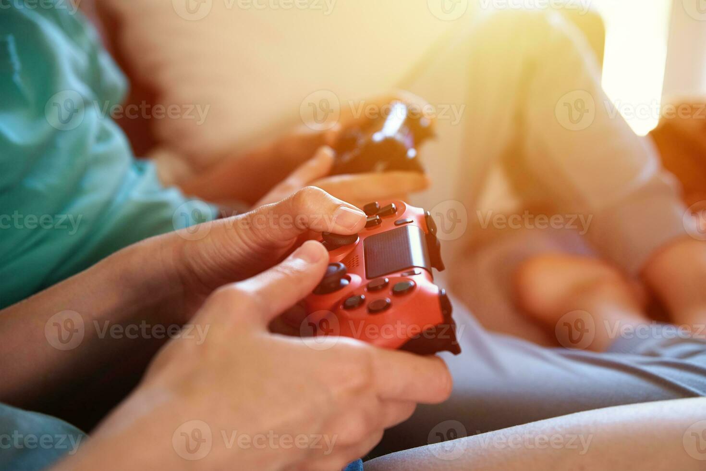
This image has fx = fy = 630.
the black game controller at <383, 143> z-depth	74 cm
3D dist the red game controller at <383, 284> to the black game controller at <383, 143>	29 cm
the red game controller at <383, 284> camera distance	49 cm
